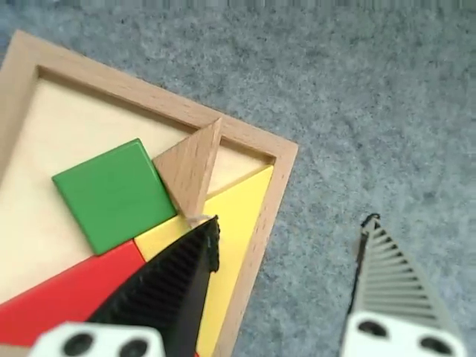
(1) in the image, relative to the tray at x=112, y=83, is the plain wooden triangle at x=190, y=167 left or right?
Solution: Right
(2) Vertically in the frame, which direction is the plain wooden triangle at x=190, y=167 from the tray at x=112, y=83: down or up?
Solution: Down
(3) With the plain wooden triangle at x=190, y=167 as the goal, is the required motion of the green square at x=115, y=195 to the left or to the right in the image?
Solution: Right
